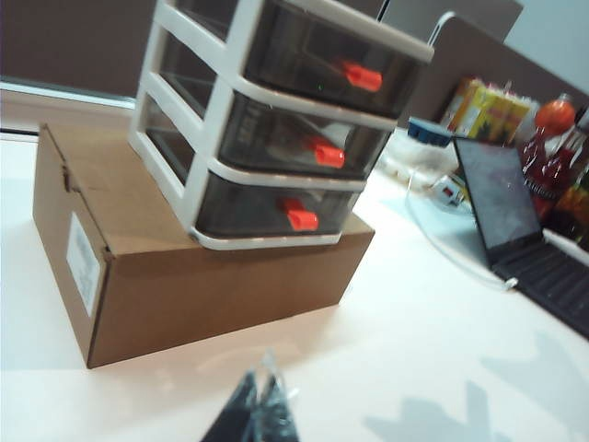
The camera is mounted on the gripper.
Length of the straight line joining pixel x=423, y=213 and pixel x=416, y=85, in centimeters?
roughly 51.0 cm
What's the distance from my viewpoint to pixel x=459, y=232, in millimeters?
roughly 758 mm
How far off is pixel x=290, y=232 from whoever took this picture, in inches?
roughly 12.1 in
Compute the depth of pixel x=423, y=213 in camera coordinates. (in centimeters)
roughly 77.7 cm
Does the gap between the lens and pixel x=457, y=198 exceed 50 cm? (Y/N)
Y
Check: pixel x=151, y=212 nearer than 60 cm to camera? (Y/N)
Y
